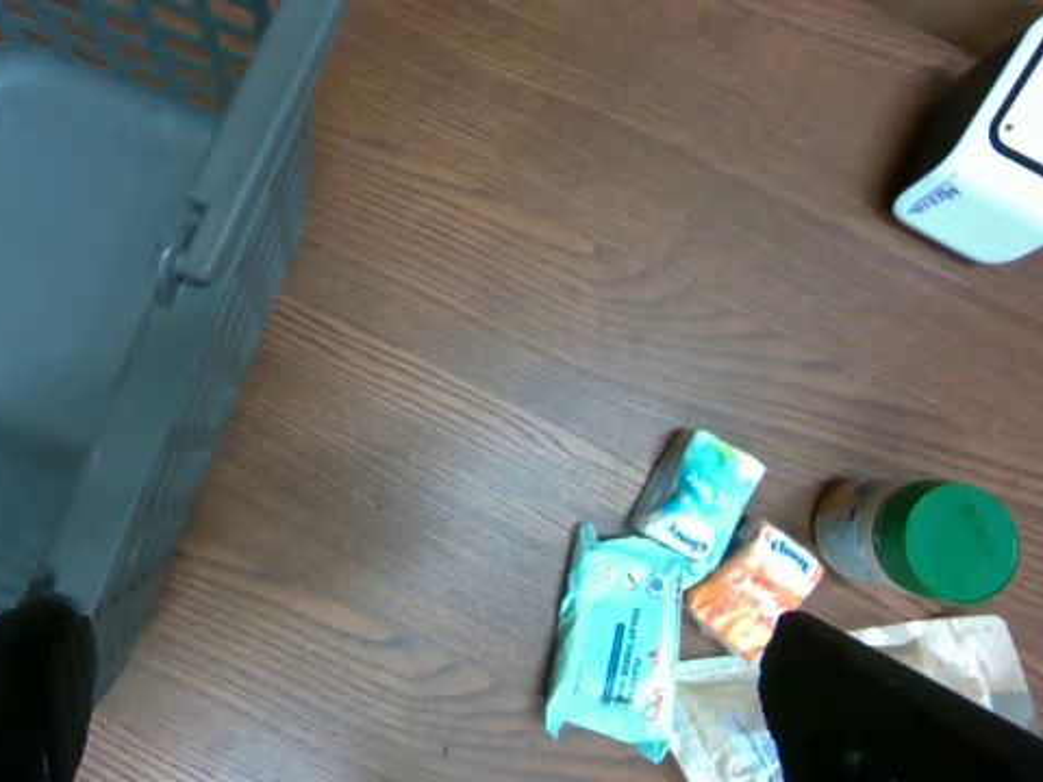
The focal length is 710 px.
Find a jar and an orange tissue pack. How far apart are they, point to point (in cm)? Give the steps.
Jar: pixel (920, 535), depth ≈ 38.0 cm
Orange tissue pack: pixel (763, 578), depth ≈ 42.6 cm
Difference across the image ≈ 7.3 cm
Depth difference = 42.6 - 38.0 = 4.6 cm
Distance = √(difference across the image² + depth difference²) = √(7.3² + 4.6²) = 8.6 cm
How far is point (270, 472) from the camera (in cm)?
44.7
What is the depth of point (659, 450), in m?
0.46
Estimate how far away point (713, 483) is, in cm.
42.9
